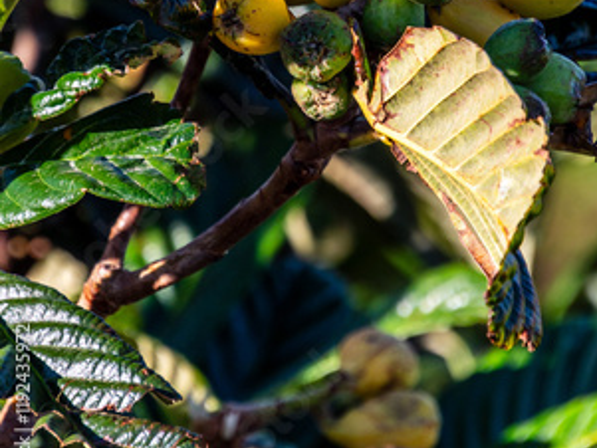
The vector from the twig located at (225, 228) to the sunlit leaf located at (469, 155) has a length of 9.5 cm.
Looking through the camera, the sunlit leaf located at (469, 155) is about 50.3 cm away.
